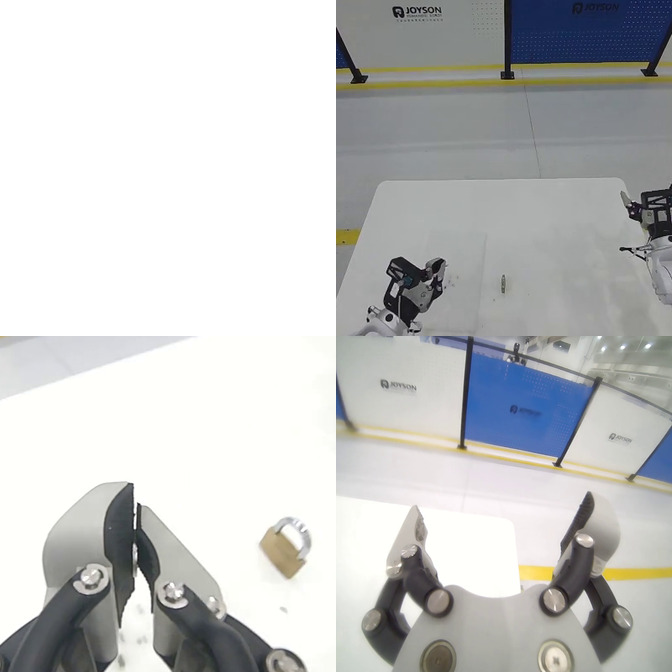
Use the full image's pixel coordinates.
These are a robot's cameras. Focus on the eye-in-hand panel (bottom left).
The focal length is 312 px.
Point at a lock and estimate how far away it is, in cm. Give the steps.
Position in the image: (285, 550)
Edges: (273, 525), (303, 564)
Apparent span = √((303 − 273)² + (564 − 525)²) = 49 px
Real span ≈ 4.3 cm
Distance = focal length × real span / apparent span = 312 × 4.3 / 49 = 27.4 cm
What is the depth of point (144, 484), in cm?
36.8
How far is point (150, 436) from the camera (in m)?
0.41
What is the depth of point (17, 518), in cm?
34.1
